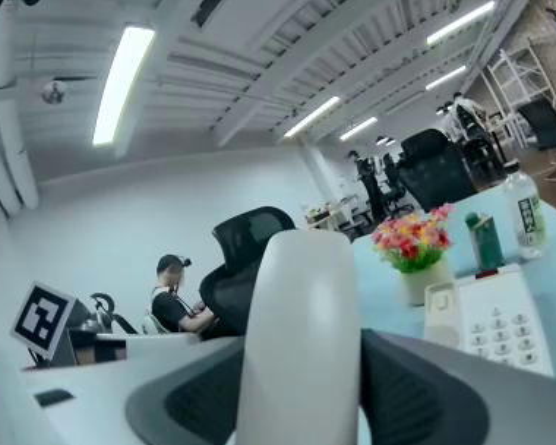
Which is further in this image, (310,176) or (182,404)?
(310,176)

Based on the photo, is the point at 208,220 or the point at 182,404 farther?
the point at 208,220

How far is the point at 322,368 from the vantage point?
76 mm

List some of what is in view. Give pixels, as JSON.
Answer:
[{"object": "handset", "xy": [303, 431]}]

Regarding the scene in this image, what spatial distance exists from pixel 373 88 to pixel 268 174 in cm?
295.2

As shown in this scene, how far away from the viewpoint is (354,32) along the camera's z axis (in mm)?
2482

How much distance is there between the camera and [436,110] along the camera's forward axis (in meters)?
3.692

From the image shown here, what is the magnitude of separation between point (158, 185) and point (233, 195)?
1107 mm

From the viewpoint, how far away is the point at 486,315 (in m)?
0.208

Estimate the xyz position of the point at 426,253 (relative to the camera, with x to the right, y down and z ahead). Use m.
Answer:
(0.279, 0.061, 0.360)

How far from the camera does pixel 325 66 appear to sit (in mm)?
3110

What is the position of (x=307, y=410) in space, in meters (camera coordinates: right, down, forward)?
(0.009, 0.071, 0.068)

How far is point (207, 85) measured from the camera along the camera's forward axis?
8.273 feet

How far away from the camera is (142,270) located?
93.11 inches

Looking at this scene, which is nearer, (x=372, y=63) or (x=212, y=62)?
(x=212, y=62)

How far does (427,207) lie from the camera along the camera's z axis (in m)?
1.219

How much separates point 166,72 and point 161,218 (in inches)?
66.77

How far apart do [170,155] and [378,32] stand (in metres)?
3.663
